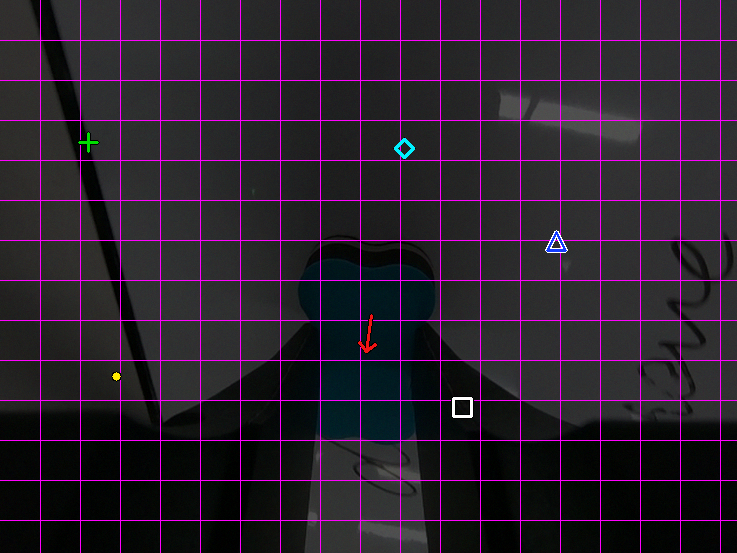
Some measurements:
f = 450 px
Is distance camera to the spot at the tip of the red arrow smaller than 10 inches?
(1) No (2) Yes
(2)
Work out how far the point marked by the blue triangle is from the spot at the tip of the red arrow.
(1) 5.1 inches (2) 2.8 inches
(2)
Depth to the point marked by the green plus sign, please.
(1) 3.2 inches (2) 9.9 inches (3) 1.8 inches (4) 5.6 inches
(4)
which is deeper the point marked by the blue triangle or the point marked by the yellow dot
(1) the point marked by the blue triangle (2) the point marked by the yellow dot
(2)
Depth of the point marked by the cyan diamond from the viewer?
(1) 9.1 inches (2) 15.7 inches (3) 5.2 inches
(3)
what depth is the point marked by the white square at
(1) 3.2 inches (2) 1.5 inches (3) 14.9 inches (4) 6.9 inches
(1)
